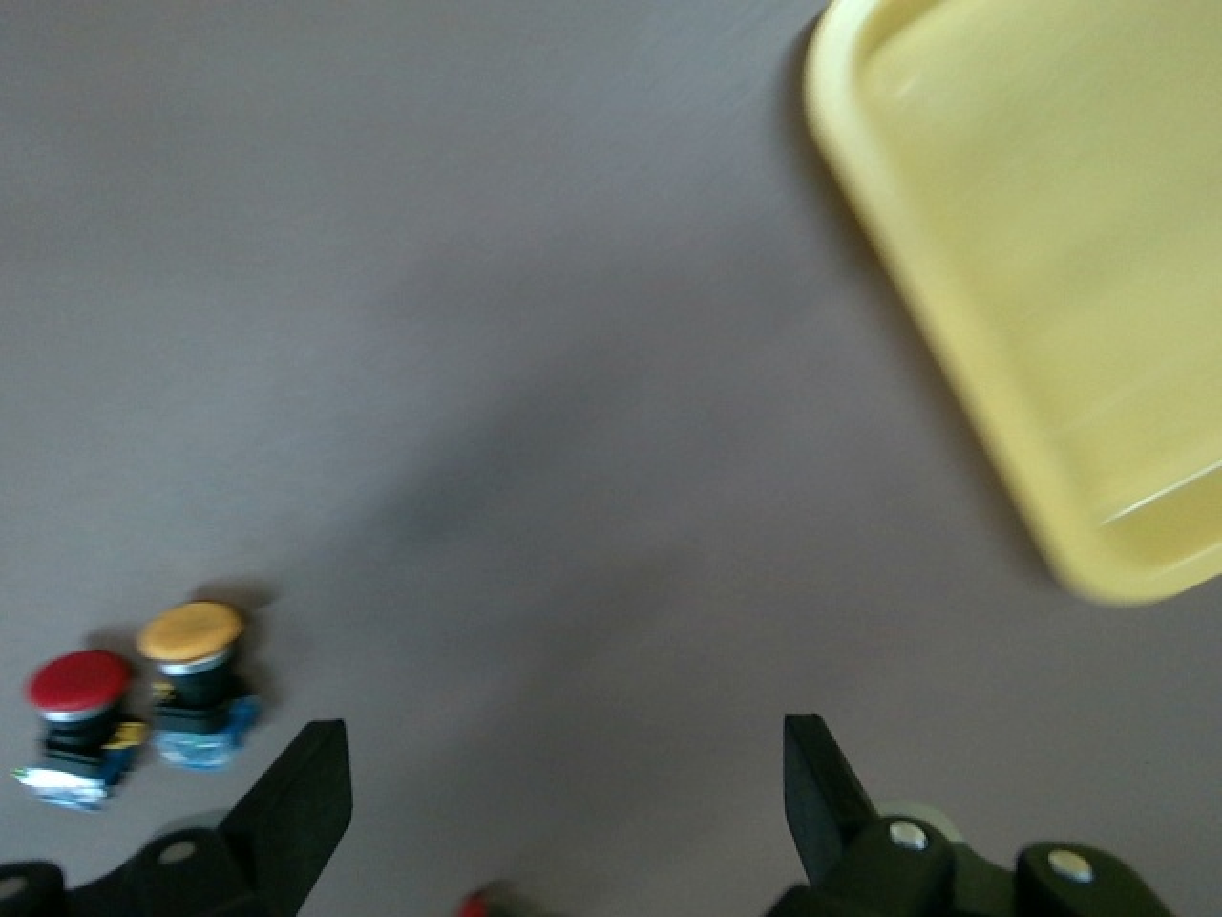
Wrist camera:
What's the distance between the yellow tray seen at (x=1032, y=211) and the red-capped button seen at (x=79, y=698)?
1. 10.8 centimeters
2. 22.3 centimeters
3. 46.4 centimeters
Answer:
3. 46.4 centimeters
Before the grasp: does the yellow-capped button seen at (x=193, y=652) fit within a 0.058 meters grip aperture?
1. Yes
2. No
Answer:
1. Yes
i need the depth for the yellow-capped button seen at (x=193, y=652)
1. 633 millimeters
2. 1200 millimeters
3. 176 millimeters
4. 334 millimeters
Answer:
4. 334 millimeters
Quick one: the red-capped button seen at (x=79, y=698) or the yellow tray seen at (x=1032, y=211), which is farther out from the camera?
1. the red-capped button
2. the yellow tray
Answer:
1. the red-capped button
